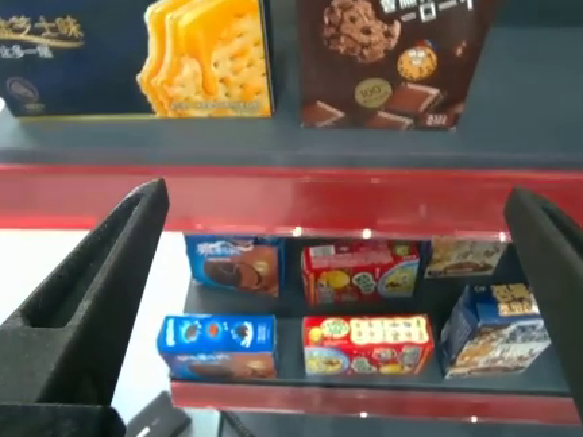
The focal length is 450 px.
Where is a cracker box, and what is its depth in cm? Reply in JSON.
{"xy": [352, 344], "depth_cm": 51.3}
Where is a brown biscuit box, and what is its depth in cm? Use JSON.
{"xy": [392, 28], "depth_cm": 19.6}
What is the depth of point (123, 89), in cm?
24.1
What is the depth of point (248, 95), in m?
0.240
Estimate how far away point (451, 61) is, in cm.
20.6
